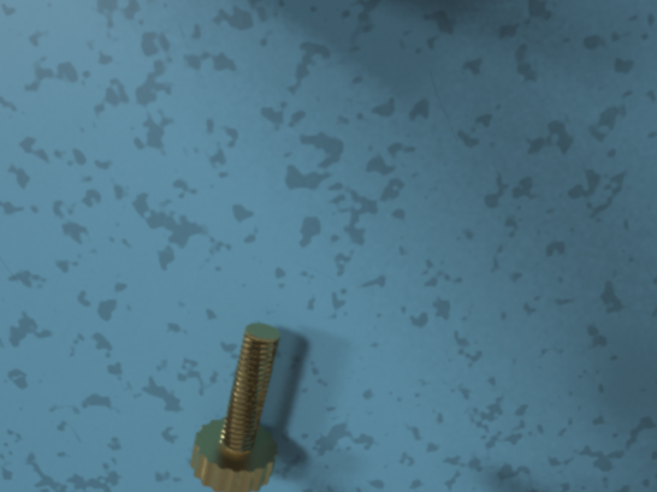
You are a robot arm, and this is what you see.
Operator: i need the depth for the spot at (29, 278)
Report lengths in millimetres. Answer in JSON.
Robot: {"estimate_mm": 181}
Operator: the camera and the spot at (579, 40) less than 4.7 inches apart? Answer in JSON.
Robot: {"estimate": false}
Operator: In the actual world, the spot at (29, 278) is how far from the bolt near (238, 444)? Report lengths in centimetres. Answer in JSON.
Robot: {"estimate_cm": 9.0}
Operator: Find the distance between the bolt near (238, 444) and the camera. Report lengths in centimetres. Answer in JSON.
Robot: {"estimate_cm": 17.8}
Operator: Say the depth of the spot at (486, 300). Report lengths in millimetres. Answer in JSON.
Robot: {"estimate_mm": 185}
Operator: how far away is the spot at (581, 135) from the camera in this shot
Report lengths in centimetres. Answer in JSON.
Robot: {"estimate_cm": 17.0}
